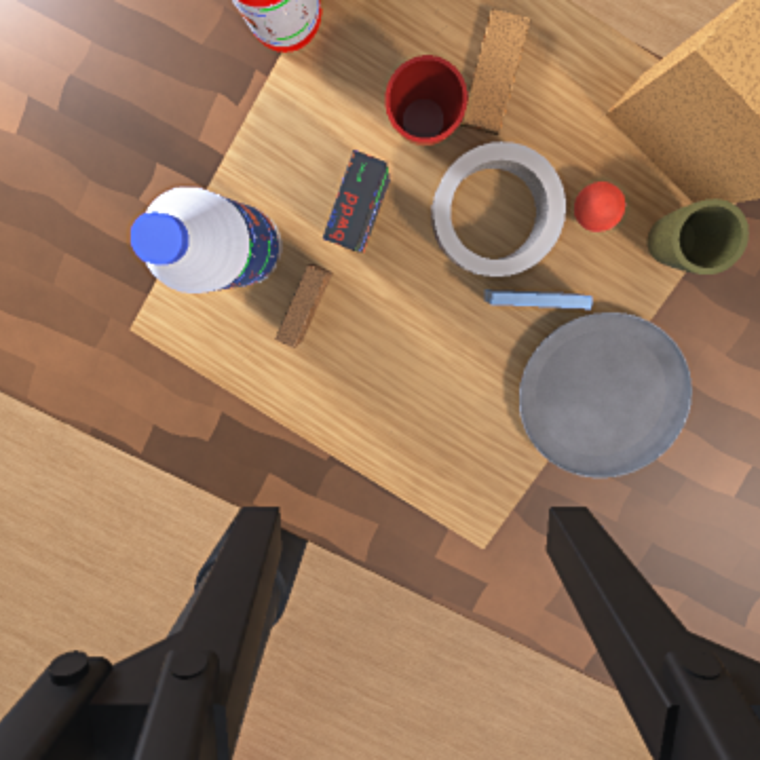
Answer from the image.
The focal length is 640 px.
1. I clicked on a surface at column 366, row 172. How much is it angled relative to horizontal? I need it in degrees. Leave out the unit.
0
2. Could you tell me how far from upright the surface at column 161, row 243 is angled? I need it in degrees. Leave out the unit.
90
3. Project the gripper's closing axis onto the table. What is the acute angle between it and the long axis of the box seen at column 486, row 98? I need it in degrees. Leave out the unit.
76
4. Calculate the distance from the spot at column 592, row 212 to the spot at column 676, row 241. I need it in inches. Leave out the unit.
3
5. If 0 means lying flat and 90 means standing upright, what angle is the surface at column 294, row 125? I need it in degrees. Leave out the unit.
0
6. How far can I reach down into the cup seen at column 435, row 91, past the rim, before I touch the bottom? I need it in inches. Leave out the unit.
3
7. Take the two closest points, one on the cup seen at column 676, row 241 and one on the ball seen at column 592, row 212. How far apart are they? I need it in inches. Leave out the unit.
1
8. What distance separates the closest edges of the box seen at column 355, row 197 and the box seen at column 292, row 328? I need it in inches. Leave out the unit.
1
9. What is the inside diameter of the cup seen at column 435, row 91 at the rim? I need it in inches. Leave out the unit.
2
